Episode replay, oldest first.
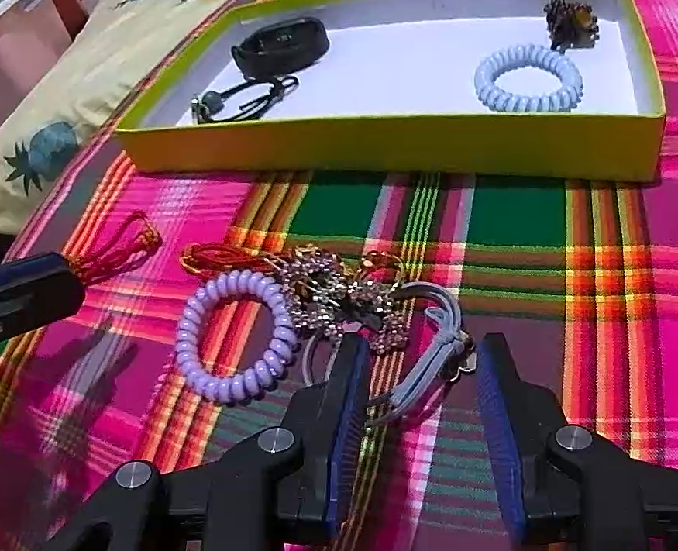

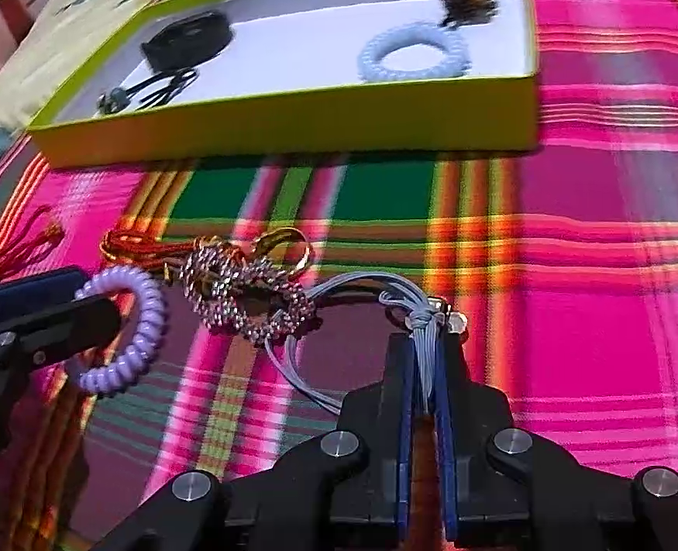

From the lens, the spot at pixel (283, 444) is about 12.9 cm away.
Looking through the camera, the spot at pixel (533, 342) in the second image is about 12.4 cm away.
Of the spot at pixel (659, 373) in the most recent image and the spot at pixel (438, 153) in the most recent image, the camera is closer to the spot at pixel (659, 373) in the most recent image.
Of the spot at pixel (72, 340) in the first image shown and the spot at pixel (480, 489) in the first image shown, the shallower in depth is the spot at pixel (480, 489) in the first image shown.
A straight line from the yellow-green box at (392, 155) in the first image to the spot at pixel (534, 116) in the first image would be 6.1 cm long.
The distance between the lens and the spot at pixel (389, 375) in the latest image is 10.3 cm.
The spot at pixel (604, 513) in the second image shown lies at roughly 6.0 cm from the camera.
